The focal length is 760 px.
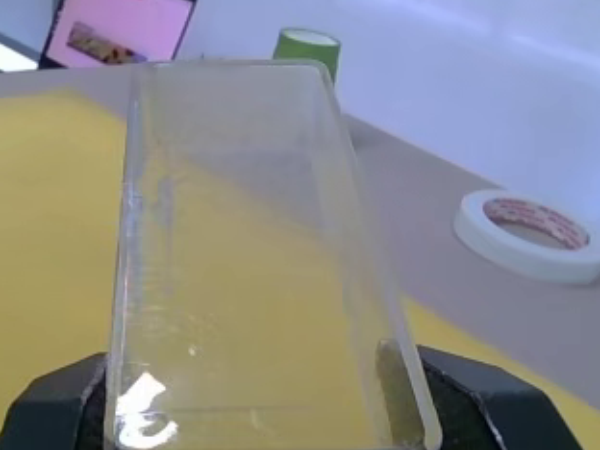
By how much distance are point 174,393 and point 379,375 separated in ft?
0.08

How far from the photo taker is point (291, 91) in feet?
0.47

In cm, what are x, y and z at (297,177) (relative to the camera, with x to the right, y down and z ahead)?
(-0.1, -0.7, 12.5)

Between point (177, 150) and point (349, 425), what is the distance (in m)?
0.06

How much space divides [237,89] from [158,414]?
7.8cm

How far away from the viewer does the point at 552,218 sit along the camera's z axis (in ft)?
1.96

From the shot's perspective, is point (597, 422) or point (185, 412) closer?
point (185, 412)

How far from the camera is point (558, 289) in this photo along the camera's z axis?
53.9cm

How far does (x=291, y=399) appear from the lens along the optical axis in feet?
0.28

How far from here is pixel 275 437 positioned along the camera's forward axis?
80 millimetres

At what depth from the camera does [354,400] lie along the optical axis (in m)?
0.09

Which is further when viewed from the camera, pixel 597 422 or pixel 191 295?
pixel 597 422

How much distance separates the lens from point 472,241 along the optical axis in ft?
1.86

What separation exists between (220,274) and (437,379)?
33 millimetres

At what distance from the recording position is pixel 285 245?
0.11 meters

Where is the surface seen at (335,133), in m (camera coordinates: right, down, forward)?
(0.006, -0.016, 0.136)

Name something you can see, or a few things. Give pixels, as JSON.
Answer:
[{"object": "clear cover", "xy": [247, 333]}]
